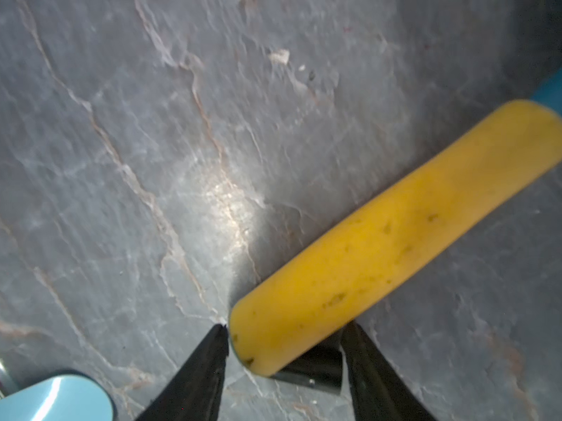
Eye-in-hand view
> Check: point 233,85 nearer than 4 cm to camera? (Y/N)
N
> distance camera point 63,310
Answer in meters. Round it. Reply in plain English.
From where the picture was taken, point 63,310 is about 0.12 m away.
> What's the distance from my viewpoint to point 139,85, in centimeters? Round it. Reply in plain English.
Along the camera's viewing axis, point 139,85 is 8 cm out.
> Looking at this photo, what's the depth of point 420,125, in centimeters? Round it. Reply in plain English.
The distance from the camera to point 420,125 is 7 cm.
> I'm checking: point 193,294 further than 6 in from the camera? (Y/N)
N
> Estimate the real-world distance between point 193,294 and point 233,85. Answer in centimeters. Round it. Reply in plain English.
Between point 193,294 and point 233,85, the distance is 8 cm.
